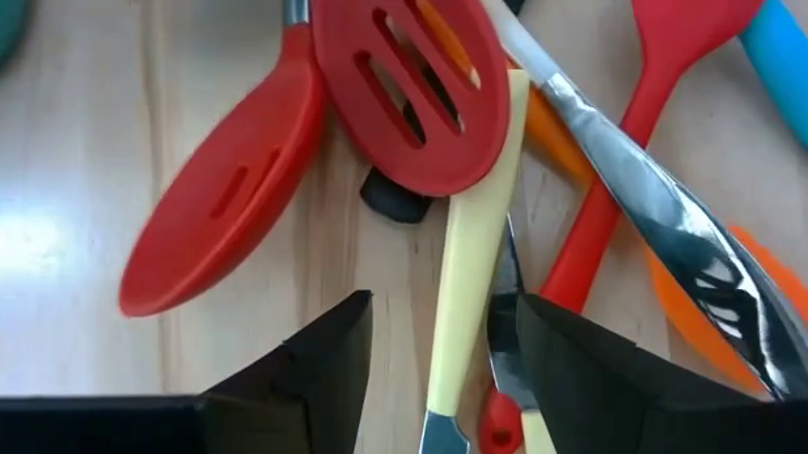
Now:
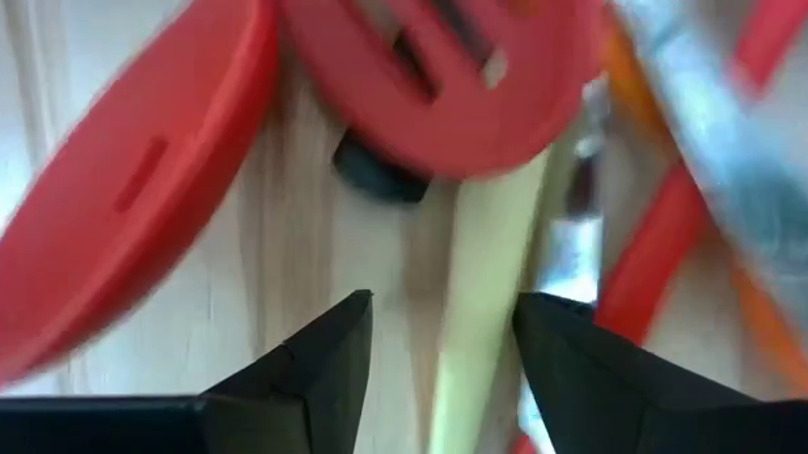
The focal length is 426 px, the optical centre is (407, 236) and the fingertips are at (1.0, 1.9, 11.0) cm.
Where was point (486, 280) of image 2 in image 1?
[466, 277]
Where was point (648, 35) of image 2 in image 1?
[569, 109]
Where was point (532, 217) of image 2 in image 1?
[502, 226]
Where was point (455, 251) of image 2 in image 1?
[444, 255]
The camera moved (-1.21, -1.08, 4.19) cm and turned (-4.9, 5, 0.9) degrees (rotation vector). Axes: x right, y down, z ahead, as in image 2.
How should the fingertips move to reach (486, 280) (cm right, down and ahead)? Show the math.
Match in image 1: (466, 277)
Lens distortion: small
Corrected for the turn = (466, 277) rotated by (4.9, -5, -0.9) degrees = (429, 240)
Shift in x = 429 - 486 = -57 px
Pixels from centre = 429 - 407 = 22 px
Depth = (focal length * move right - pixels from centre * move ahead) / shift = (426 * (-1.21) - 22 * 4.19) / (-57) = (-515.46 - 92.18) / (-57) = -607.64 / (-57) = 10.7 cm
Right of the camera = (x - centre x) * depth / focal length = (486 - 407) * 10.7 / 426 = 2.0 cm
Down from the camera = (y - centre y) * depth / focal length = (280 - 236) * 10.7 / 426 = 1.1 cm
Offset = (right, down, depth) - fingertips = (2.0, 1.1, 10.7) - (1.0, 1.9, 11.0) = (1.0, -0.8, -0.3) cm
Between the fingers? yes
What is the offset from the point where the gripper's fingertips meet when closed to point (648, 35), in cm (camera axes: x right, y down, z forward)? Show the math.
Match in image 1: (569, 109)
Lens distortion: small
Corrected for the turn = (569, 109) rotated by (4.9, -5, -0.9) degrees = (530, 70)
Shift in x = 530 - 648 = -118 px
Pixels from centre = 530 - 407 = 123 px
Depth = (focal length * move right - pixels from centre * move ahead) / shift = (426 * (-1.21) - 123 * 4.19) / (-118) = (-515.46 - 515.37) / (-118) = -1030.83 / (-118) = 8.7 cm
Right of the camera = (x - centre x) * depth / focal length = (648 - 407) * 8.7 / 426 = 4.9 cm
Down from the camera = (y - centre y) * depth / focal length = (35 - 236) * 8.7 / 426 = -4.1 cm
Offset = (right, down, depth) - fingertips = (4.9, -4.1, 8.7) - (1.0, 1.9, 11.0) = (3.9, -6.0, -2.3) cm
Between the fingers? no
